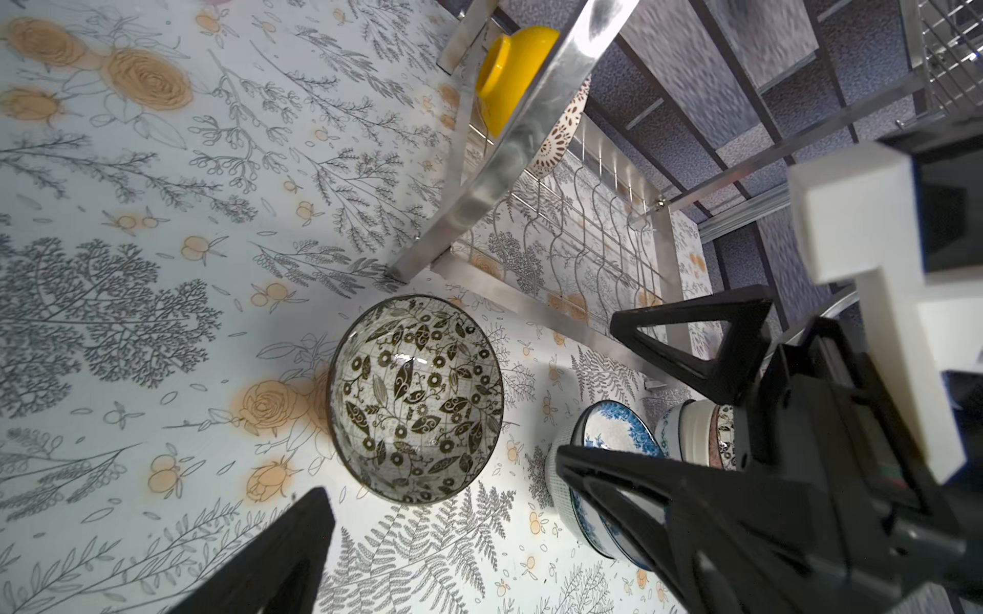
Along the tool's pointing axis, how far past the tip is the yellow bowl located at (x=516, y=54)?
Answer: Roughly 29.6 cm.
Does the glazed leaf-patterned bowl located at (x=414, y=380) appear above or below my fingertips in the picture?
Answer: In the picture, the glazed leaf-patterned bowl located at (x=414, y=380) is above the fingertips.
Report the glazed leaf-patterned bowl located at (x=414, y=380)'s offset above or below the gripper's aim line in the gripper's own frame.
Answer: The gripper's vertical error to the glazed leaf-patterned bowl located at (x=414, y=380), expressed in its own frame, is 7.6 cm down.
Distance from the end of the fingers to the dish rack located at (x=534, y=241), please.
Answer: Approximately 34.5 cm.
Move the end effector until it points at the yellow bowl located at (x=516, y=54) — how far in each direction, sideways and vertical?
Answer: Move the gripper 1.8 cm right and 13.5 cm up.
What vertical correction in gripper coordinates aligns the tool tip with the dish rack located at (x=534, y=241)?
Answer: The TCP, moving up or down in gripper coordinates to center on the dish rack located at (x=534, y=241), needs to go 3.5 cm down.
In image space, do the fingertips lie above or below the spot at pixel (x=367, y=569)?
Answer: The fingertips appear above the spot at pixel (x=367, y=569) in the image.
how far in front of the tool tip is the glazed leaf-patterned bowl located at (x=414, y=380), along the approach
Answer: It's 14.5 cm.
